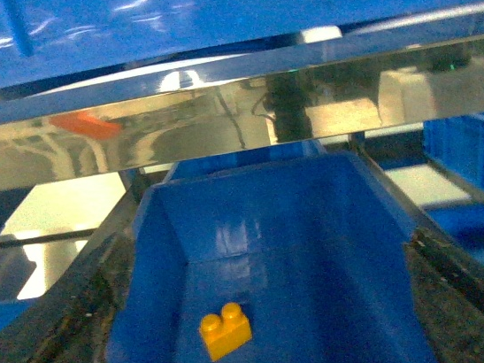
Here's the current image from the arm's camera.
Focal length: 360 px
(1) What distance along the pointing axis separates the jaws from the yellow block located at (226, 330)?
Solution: 21.9 cm.
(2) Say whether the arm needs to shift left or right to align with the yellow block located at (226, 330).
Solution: Left, no doubt.
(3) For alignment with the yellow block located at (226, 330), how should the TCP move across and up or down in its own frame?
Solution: The gripper should go 1.8 cm left and 35.9 cm down.
